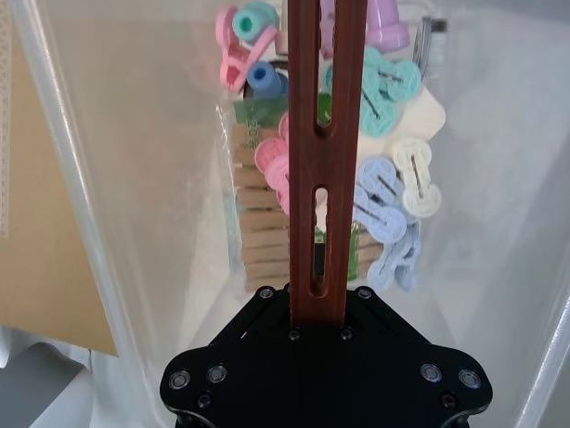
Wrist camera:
Input: Is the point at column 472, row 31 nearer than 20 inches to the camera or not? Return a boolean.
Output: true
Input: How far away does the point at column 120, row 408 sit from the point where this was shot? A rough figure will do. Don't use digits.
Output: twenty-five inches
Input: is the point at column 187, row 407 more distant from the lens than the point at column 68, row 373
Return a boolean.
Output: false
Input: Which of the point at column 447, row 206 and the point at column 277, row 400 is at the greater distance from the camera?
Output: the point at column 447, row 206
Input: 6 inches — is the point at column 522, row 234 closer than that to the camera? Return a boolean.
Output: false
Input: how far apart the point at column 120, row 408 and the point at column 68, row 373
A rough figure will do. Don't use digits.
Output: seven inches
